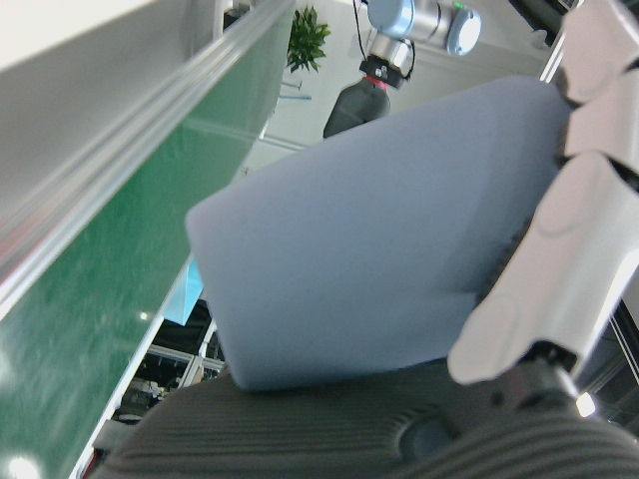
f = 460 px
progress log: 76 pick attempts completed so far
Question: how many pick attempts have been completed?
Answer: 76 pick attempts

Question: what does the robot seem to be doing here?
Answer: holding a pale blue-grey object

Question: Could you tell me how far apart the surface at [111, 71] and the surface at [427, 258] really are? Give it in centimeters. A rough figure will do.
Answer: 83 cm

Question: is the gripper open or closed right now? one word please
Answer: closed

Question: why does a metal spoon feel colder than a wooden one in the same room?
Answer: metal conducts heat away from your hand faster than wood does.

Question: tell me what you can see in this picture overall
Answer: a robot hand with white finger segments is holding a pale blue-grey object with rounded corners. there's a shiny green surface along the left side, and another robot arm with a dark end is in the background. a green plant and some clutter are further back in a bright indoor room.

